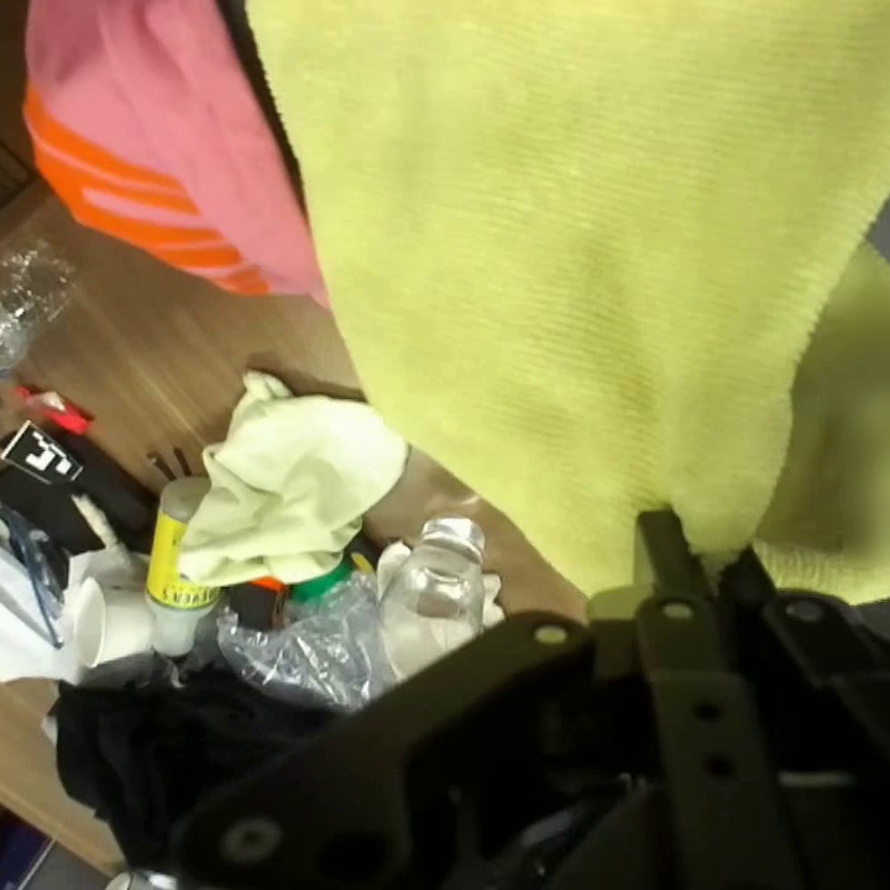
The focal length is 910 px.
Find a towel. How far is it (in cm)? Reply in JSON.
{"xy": [304, 465], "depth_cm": 80.0}
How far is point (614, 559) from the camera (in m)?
0.181
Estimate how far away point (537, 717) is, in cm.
11.6
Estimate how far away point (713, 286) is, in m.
0.156
